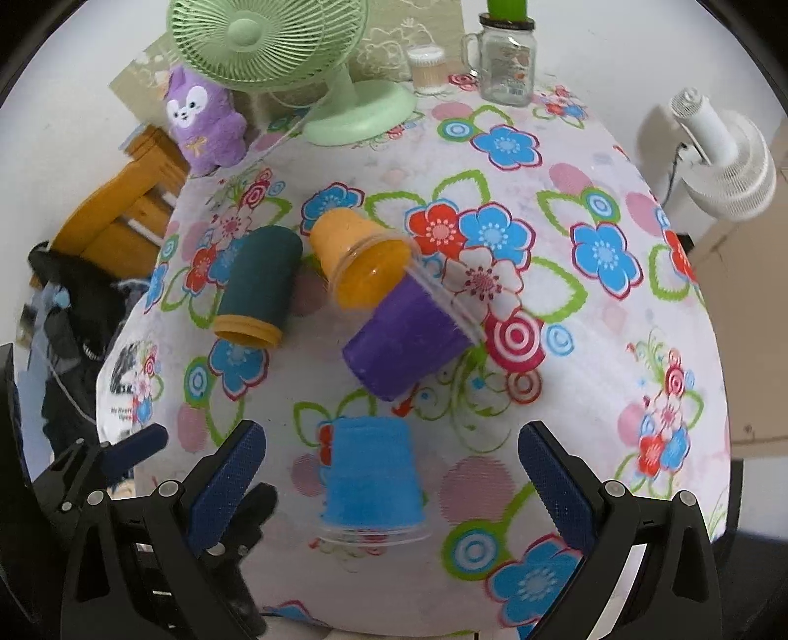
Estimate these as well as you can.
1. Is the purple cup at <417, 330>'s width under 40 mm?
No.
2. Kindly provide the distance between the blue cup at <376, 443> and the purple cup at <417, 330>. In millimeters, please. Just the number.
74
